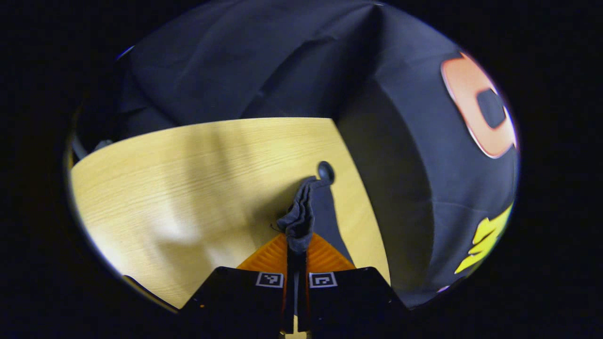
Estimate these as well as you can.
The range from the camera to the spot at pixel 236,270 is 64 mm.
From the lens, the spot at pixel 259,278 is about 58 mm away.
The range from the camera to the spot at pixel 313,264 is 84 mm.
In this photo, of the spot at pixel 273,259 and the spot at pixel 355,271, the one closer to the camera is the spot at pixel 355,271.
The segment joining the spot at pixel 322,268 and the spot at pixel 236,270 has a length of 54 mm.
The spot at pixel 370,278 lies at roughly 53 mm from the camera.
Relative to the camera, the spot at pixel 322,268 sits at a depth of 79 mm.
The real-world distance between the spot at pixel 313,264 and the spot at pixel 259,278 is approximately 40 mm.
